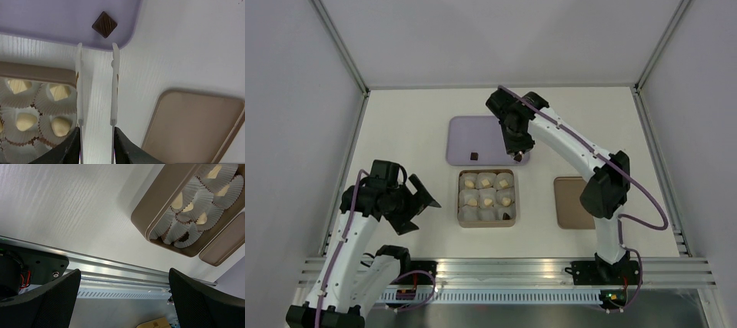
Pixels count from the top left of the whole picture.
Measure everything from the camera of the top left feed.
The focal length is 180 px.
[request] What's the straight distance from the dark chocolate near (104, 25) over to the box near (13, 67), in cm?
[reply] 14.2 centimetres or so.
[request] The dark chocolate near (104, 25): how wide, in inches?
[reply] 1.0 inches, roughly.
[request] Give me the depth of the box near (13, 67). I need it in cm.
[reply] The box near (13, 67) sits about 25.3 centimetres away.
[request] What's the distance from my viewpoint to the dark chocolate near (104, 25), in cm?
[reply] Depth: 24.2 centimetres.
